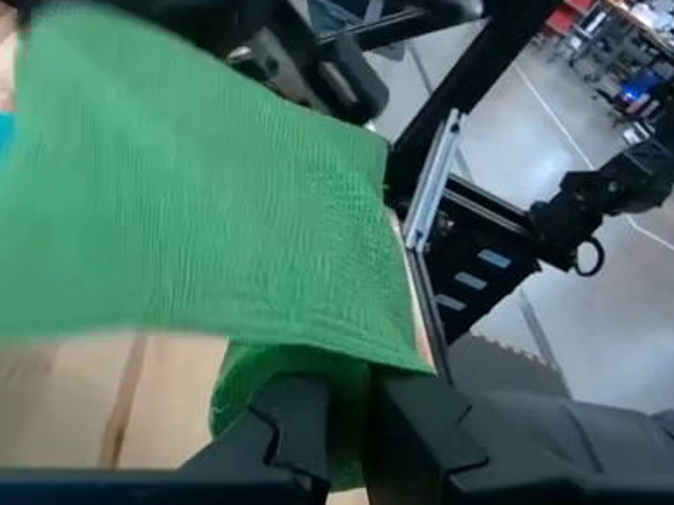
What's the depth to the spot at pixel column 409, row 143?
0.624 m

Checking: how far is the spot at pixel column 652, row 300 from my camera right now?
3.332 m

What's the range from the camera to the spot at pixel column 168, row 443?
0.288 m

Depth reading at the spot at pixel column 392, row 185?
0.642 m

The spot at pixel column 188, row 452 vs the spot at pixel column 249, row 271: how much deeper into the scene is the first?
0.188 m

